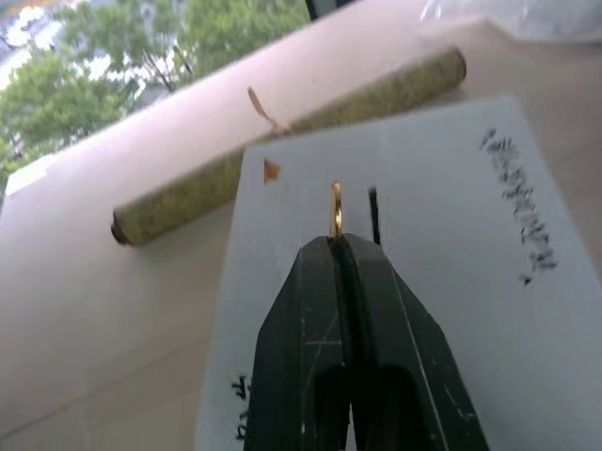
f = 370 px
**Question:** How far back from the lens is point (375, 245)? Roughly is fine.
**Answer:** Approx. 93 mm.

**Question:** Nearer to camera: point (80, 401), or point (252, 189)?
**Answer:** Point (252, 189).

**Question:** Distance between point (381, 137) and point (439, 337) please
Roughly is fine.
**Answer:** Approx. 108 mm.

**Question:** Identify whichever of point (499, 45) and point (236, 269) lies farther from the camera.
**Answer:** Point (499, 45).

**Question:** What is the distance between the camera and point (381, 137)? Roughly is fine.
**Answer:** Approx. 154 mm.

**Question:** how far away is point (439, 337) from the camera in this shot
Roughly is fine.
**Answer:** Approx. 63 mm.

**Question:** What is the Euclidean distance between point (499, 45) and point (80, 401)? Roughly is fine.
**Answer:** Approx. 479 mm.

